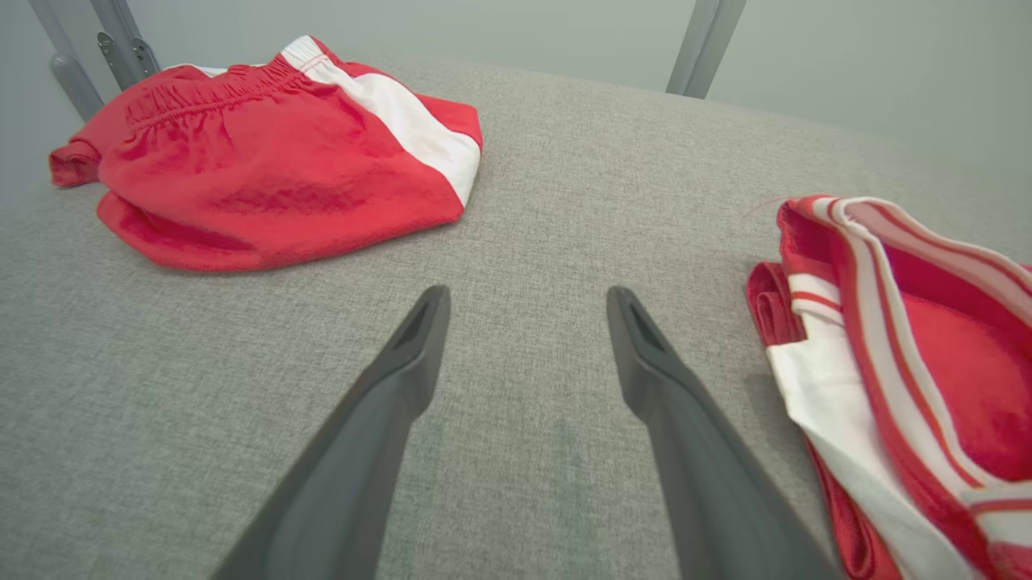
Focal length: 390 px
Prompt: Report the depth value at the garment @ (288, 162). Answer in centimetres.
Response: The garment @ (288, 162) sits about 16.9 cm away.

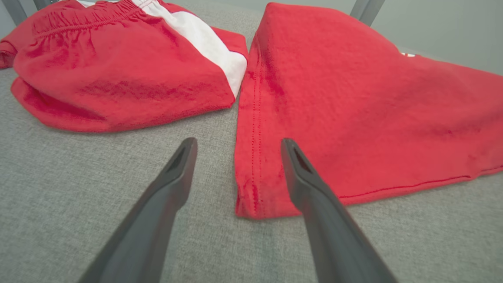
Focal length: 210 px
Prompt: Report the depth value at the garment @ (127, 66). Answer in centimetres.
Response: The garment @ (127, 66) sits about 14.2 cm away.

